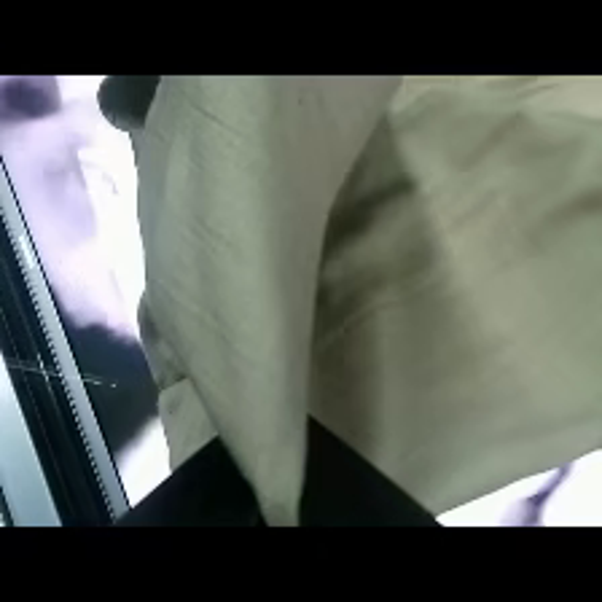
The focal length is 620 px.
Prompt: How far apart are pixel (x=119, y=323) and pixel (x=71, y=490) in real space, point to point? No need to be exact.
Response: 12 cm.

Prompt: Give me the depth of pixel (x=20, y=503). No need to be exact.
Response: 41 cm.

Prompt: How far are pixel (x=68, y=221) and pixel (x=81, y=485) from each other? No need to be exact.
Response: 18 cm.

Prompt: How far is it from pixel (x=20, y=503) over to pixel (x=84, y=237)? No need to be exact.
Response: 18 cm.

